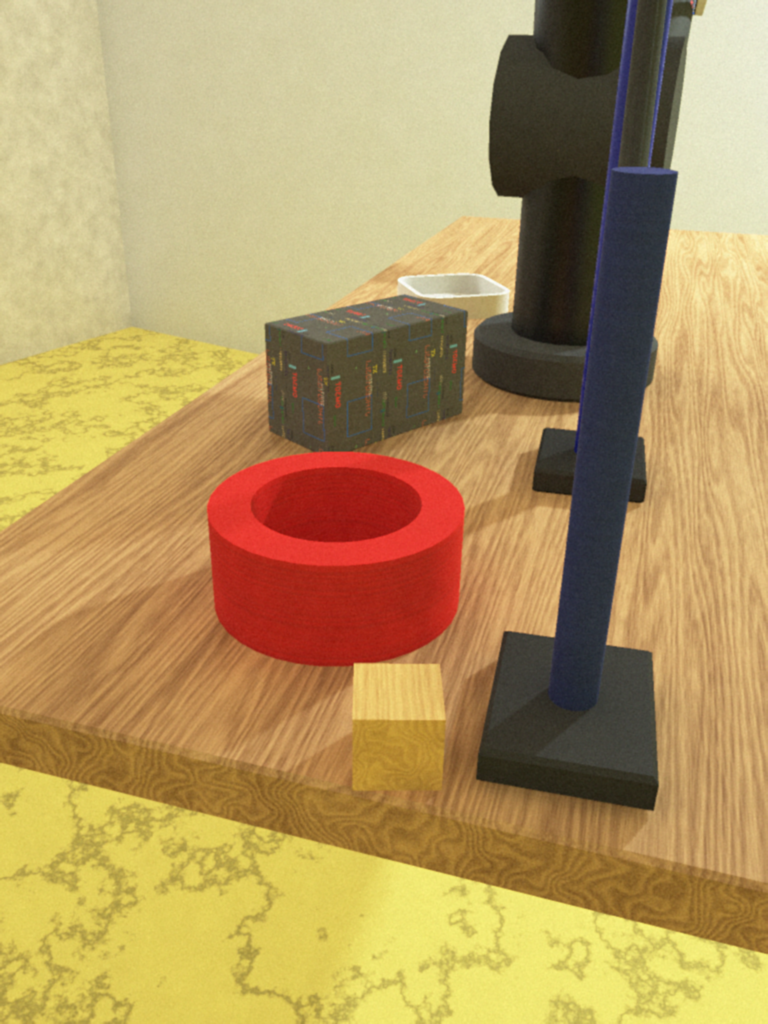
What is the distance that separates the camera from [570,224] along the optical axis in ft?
2.085

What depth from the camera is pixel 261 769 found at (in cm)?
32.0

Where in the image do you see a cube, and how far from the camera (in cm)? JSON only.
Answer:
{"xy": [398, 727], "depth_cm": 29.9}

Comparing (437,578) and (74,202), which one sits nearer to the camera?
(437,578)

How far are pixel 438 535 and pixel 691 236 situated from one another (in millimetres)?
1099

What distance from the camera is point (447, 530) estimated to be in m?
0.380

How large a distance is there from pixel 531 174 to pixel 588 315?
0.107 meters

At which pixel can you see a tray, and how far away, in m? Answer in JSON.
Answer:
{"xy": [459, 287], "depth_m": 0.954}

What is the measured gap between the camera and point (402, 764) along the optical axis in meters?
0.306

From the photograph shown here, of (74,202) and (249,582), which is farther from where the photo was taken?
(74,202)

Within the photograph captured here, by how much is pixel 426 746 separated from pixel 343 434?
29.5cm

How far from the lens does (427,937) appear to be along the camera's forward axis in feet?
4.286

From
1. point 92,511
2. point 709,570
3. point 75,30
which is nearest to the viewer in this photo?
point 709,570

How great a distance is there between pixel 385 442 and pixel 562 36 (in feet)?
0.935

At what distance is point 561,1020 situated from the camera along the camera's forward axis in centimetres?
119.7

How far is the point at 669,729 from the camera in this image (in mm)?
342

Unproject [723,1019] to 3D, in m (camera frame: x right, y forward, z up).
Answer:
(0.450, 1.202, -0.672)

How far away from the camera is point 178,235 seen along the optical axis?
381.5 cm

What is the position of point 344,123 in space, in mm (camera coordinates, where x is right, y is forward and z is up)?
(-139, 3201, 1371)
